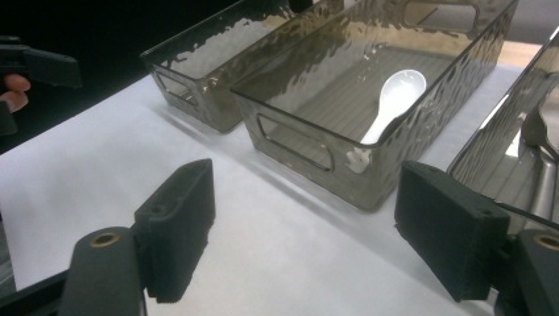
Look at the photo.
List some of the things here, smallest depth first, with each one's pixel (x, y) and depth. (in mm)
- metal spoon: [539, 128], 227 mm
- translucent gray plastic bin: [496, 163], 233 mm
- white plastic spoon: [404, 87], 298 mm
- translucent gray plastic bin: [309, 109], 337 mm
- translucent gray plastic bin: [195, 70], 427 mm

